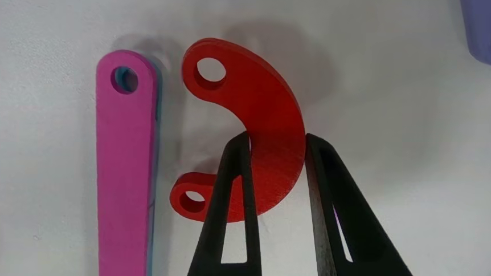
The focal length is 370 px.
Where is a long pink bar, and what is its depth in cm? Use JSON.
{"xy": [126, 109], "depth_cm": 12.7}
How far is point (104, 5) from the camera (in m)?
0.124
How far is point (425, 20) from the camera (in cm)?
11.9
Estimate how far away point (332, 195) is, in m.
0.106
